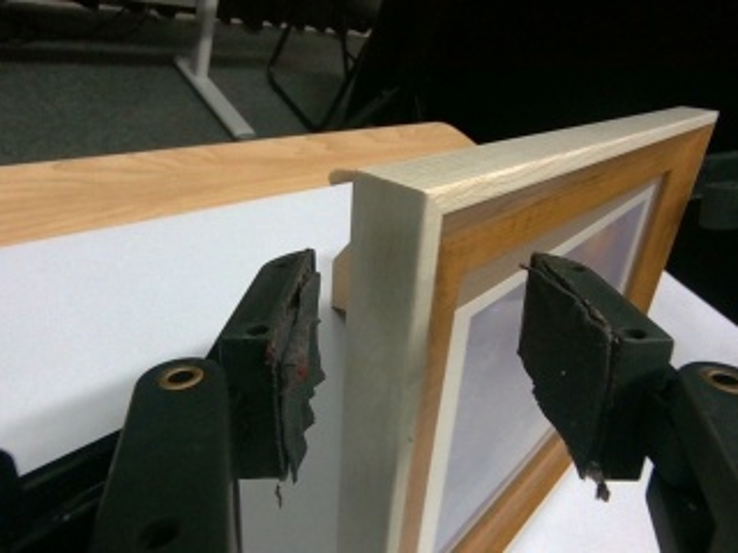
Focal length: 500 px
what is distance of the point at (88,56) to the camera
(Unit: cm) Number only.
161.3
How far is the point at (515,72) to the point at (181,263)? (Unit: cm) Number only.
121.8
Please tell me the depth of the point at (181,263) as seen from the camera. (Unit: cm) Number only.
31.3
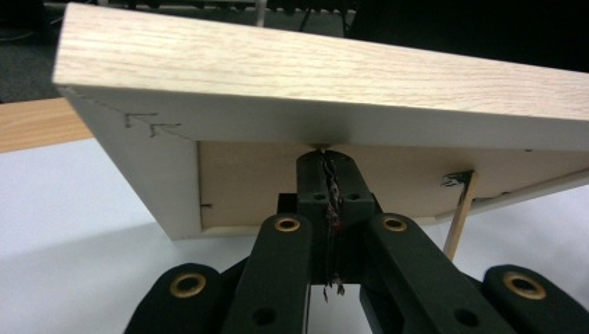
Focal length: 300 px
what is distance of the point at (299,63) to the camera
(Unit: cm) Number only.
7.6
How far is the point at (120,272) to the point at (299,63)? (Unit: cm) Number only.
20.5
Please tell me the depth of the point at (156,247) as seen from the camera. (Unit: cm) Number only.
22.5
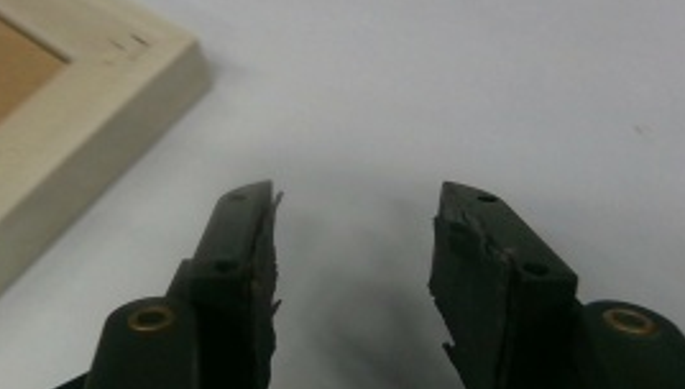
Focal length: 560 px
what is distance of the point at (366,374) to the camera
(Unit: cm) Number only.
11.6
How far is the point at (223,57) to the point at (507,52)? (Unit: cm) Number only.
8.1
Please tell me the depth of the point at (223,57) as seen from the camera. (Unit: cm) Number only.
16.3
